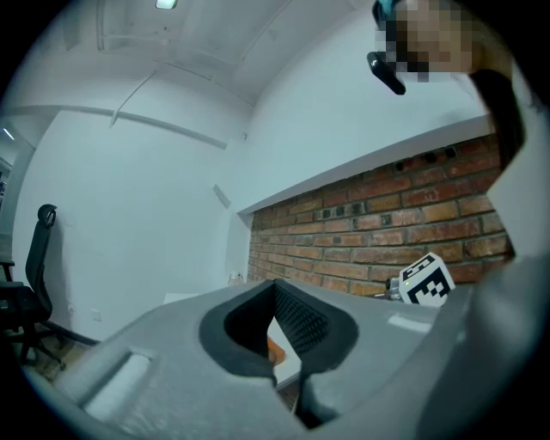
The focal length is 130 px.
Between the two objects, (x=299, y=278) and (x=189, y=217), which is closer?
(x=299, y=278)

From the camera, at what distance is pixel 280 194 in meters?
0.66

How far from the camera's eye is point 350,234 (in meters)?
0.45

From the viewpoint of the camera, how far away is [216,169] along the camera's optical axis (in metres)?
1.16

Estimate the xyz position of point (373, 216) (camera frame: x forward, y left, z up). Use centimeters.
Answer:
(39.1, -34.3, 1.0)

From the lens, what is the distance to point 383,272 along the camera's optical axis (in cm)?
32.5

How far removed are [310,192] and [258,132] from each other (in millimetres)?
882

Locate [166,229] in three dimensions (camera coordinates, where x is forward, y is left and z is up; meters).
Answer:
(0.843, 0.854, -0.080)

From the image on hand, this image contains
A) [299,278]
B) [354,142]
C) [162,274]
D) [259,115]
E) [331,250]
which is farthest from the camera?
[259,115]

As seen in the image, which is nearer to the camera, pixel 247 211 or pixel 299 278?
pixel 299 278

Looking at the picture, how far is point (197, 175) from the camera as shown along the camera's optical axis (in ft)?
3.41

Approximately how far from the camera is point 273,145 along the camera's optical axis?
776 mm

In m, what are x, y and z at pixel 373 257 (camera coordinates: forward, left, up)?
(0.364, -0.328, -0.129)

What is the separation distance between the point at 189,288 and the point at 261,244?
709mm

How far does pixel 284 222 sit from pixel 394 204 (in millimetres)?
562

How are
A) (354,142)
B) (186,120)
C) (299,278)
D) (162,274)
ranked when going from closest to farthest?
1. (354,142)
2. (299,278)
3. (162,274)
4. (186,120)

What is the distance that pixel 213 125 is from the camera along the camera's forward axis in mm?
1131

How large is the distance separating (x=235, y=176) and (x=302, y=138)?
2.515 feet

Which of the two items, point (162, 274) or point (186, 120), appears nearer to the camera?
point (162, 274)

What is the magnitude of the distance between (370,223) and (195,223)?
3.830 feet

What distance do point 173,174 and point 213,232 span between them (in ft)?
2.03

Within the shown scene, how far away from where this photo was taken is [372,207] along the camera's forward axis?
0.40 m

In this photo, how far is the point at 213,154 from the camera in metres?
1.15
